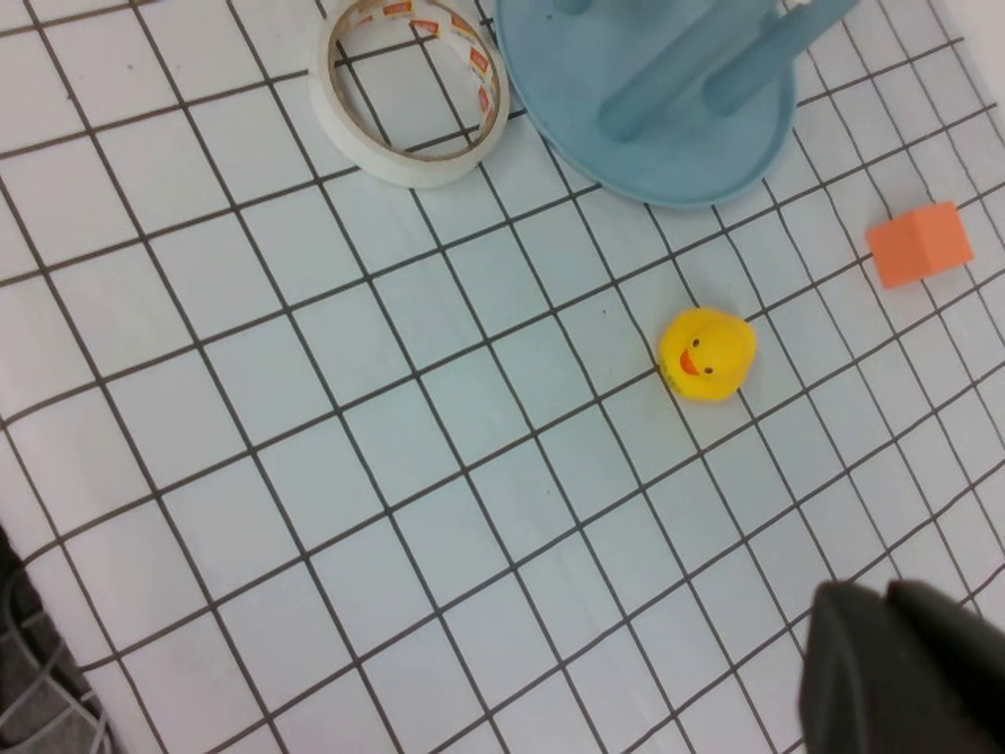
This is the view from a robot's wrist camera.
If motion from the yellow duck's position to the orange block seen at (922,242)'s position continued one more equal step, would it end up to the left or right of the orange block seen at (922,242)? right
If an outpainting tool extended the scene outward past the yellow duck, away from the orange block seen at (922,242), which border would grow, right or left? left
